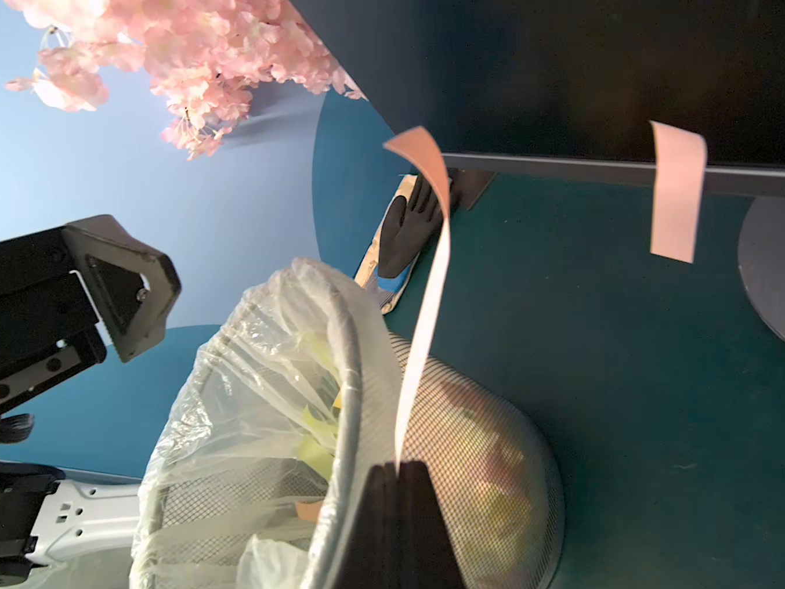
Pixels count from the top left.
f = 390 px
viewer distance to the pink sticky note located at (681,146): 17.8 cm
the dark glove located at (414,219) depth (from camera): 64.6 cm
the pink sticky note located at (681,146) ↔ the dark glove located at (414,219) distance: 47.6 cm
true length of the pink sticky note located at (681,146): 6.4 cm
